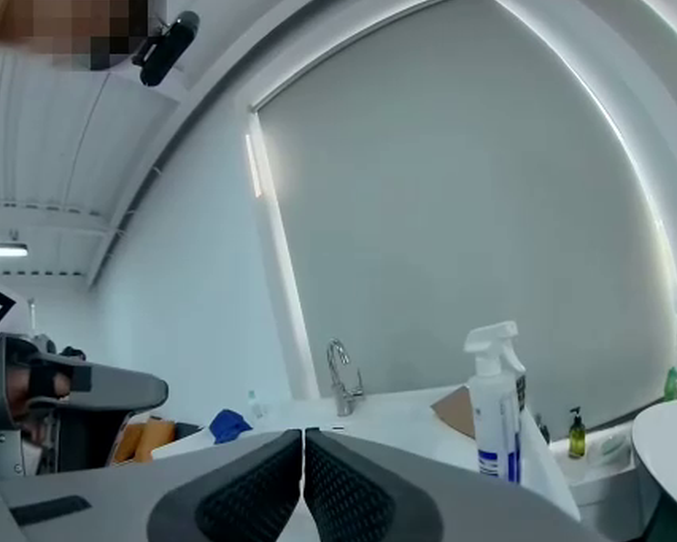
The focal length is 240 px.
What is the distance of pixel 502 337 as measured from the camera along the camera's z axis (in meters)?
0.24

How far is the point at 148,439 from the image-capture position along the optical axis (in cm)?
113.8

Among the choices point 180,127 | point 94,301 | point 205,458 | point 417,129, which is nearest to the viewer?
point 205,458

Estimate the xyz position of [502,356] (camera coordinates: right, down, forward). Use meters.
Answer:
(0.199, 0.094, 0.248)

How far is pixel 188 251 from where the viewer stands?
1345 millimetres

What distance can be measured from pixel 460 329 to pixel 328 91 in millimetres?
1340

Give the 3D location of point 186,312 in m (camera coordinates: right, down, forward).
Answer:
(-0.956, 0.239, 1.298)

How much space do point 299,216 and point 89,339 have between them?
13.277ft

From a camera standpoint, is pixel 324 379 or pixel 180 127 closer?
pixel 324 379

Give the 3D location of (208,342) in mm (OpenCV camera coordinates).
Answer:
(-726, 389, 1165)

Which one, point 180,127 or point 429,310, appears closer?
point 429,310

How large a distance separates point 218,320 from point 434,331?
1.04 meters

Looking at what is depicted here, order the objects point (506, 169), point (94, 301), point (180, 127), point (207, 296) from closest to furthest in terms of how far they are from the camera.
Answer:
point (506, 169), point (207, 296), point (180, 127), point (94, 301)

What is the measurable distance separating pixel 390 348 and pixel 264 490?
0.91 meters

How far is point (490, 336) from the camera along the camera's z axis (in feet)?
0.87

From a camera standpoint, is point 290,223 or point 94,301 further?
point 94,301

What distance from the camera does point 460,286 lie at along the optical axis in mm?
836

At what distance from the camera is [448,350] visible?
81.8cm

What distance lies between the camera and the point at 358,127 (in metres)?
1.09

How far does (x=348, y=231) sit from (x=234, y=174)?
727 millimetres

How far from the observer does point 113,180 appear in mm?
1721

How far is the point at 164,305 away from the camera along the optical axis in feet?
4.76

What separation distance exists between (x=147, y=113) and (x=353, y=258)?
76.83 inches
